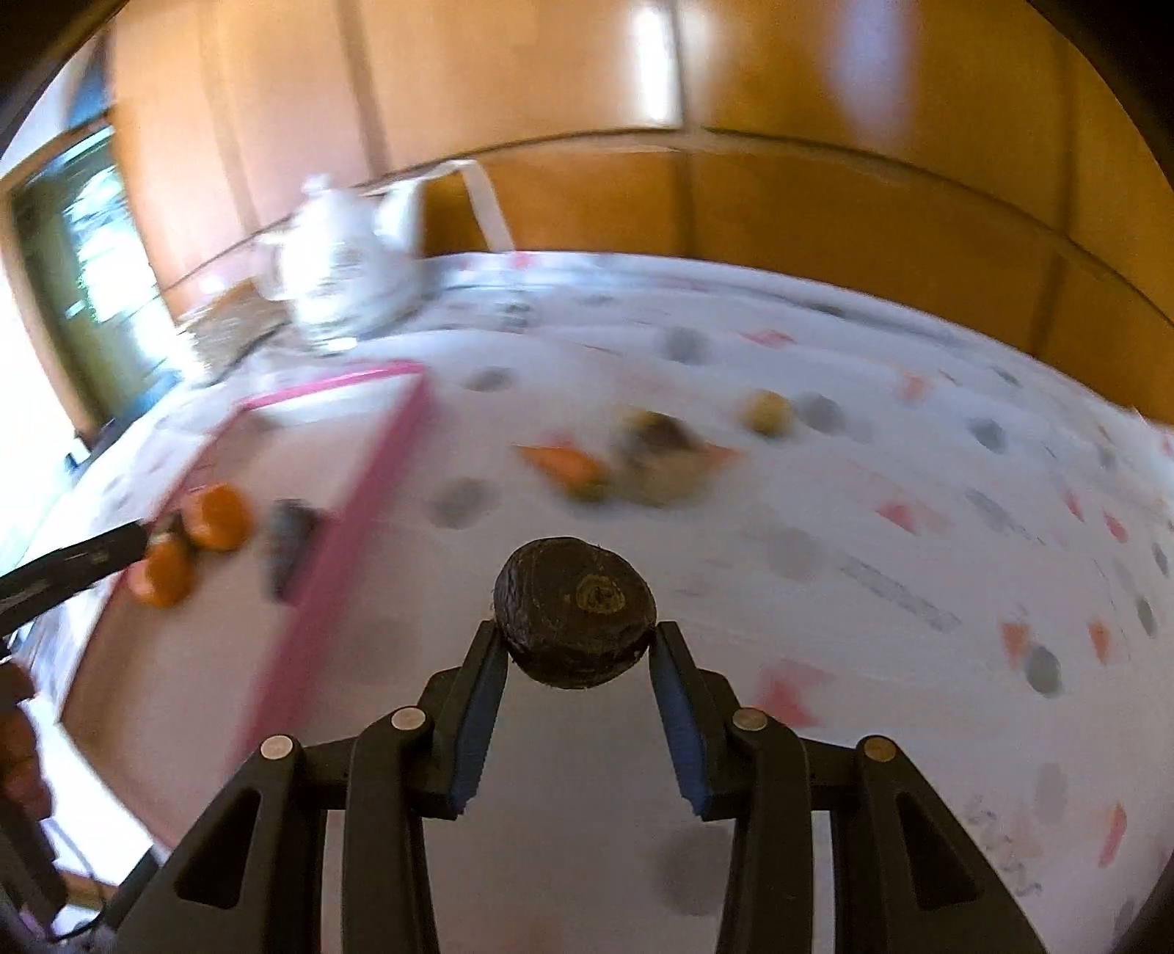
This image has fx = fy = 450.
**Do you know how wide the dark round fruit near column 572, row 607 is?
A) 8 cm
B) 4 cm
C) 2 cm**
B

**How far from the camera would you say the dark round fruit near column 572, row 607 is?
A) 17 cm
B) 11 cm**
B

